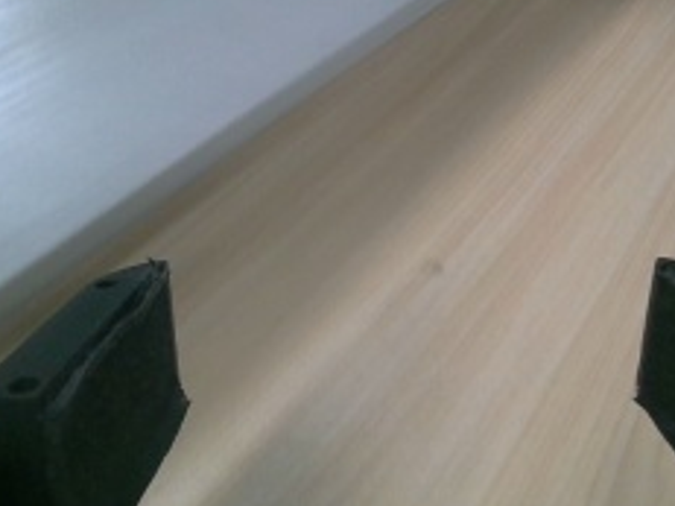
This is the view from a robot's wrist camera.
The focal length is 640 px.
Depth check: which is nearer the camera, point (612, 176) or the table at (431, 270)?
The table at (431, 270)
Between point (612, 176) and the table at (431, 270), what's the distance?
81 millimeters
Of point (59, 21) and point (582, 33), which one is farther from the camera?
Point (582, 33)
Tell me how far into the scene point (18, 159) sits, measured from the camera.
185 millimeters
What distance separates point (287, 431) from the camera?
149 millimeters
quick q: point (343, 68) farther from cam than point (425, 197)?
Yes
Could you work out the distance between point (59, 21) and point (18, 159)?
66 millimeters
